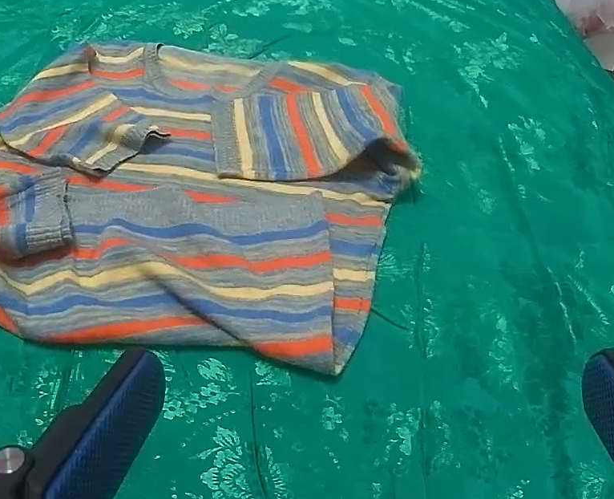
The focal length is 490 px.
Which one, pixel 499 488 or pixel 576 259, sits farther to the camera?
pixel 576 259

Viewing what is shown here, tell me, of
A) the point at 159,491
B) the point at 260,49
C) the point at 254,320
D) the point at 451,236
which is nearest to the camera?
the point at 159,491

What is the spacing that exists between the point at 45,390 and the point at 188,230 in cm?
15.8

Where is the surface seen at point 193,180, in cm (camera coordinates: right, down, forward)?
(-9.5, -5.5, 40.2)

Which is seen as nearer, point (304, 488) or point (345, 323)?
point (304, 488)

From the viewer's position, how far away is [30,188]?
0.375 metres

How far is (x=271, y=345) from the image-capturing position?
30.9 cm

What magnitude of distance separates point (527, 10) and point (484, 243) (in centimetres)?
59.9

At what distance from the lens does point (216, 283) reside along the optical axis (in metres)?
0.336

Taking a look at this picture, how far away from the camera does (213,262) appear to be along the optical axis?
0.346 meters

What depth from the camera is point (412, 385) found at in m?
0.308

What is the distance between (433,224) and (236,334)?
0.186 m

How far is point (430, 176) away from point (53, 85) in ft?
1.311

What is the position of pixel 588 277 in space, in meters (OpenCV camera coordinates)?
(0.237, 0.027, 0.373)

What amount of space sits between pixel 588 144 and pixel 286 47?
0.374 meters

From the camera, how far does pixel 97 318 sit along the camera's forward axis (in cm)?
31.1

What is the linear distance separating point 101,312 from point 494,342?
27.2 centimetres

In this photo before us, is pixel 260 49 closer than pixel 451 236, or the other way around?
pixel 451 236

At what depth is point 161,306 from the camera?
1.059 feet

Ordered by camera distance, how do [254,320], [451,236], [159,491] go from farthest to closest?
[451,236] > [254,320] > [159,491]

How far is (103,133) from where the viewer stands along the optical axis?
421 mm

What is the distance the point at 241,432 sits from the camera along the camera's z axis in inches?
11.08

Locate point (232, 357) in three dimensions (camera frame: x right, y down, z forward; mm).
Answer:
(-49, 69, 312)
